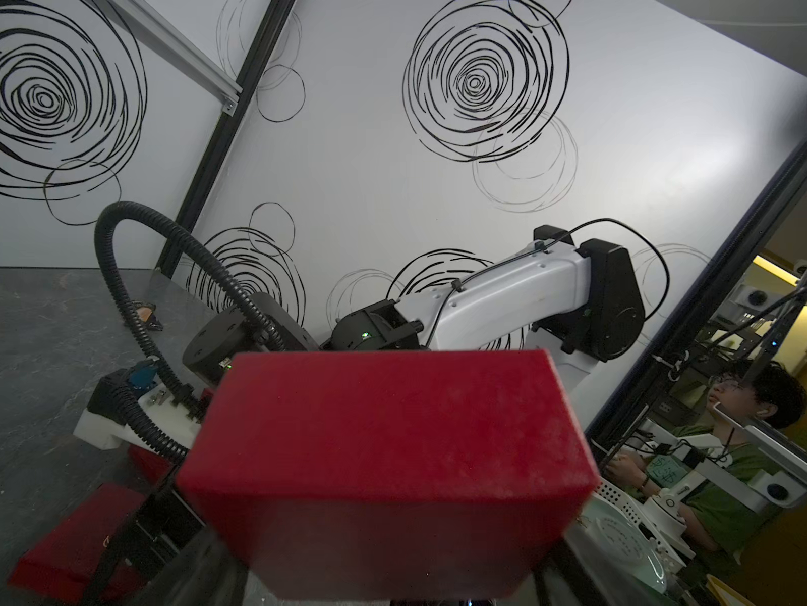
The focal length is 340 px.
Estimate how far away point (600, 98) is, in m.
0.651
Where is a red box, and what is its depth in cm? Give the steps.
Position in the image: (385, 474)
Edges: (178, 476), (597, 474)
Apparent size = sqrt((597 - 178)^2 + (476 - 474)^2) = 419 px
Actual size ≈ 7.7 cm
Depth = focal length * actual size / apparent size = 340 * 7.7 / 419 = 6.2 cm
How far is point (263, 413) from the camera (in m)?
0.071
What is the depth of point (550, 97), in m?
0.666
